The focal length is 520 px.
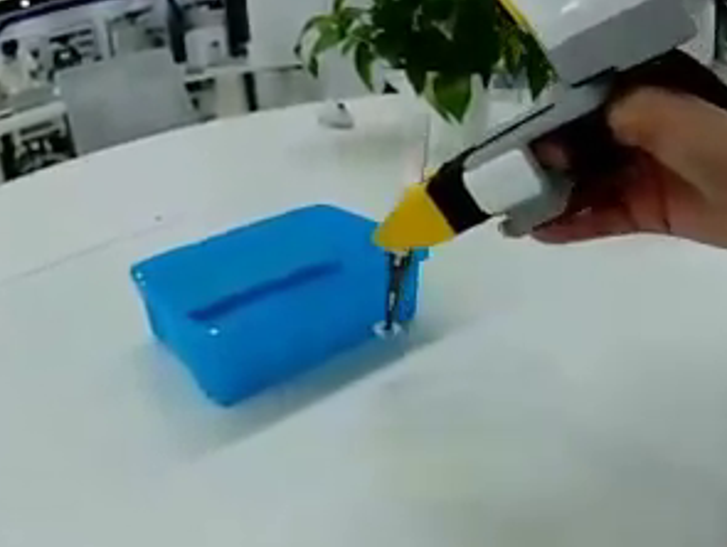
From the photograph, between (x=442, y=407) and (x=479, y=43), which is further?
(x=479, y=43)

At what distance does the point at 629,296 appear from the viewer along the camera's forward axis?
0.40m

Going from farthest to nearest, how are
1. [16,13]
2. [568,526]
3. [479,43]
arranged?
[16,13] → [479,43] → [568,526]

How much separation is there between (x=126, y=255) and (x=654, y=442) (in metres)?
0.47

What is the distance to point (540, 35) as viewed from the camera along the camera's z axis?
0.18 metres

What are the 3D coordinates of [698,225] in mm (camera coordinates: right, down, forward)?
(152, -30, 200)

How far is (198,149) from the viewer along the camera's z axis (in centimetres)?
87.2

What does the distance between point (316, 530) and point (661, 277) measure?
39.9 cm

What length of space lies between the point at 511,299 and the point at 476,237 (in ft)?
0.37

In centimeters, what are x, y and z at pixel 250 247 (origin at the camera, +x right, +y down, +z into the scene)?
(-8.4, -2.0, 38.2)

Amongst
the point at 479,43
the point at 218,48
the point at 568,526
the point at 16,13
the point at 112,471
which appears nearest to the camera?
the point at 568,526

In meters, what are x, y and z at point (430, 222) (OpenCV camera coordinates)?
(0.030, -0.023, 0.234)

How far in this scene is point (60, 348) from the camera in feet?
1.10

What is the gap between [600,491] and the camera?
22.6 cm

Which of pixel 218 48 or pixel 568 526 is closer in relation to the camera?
pixel 568 526

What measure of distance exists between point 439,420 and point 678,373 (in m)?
0.19

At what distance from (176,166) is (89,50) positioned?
16.945ft

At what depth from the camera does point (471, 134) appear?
755 millimetres

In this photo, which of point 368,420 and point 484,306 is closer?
point 368,420

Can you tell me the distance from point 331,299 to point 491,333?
118 mm

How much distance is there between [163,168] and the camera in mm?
769

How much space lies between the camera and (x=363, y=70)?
2.541ft

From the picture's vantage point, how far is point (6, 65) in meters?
4.04
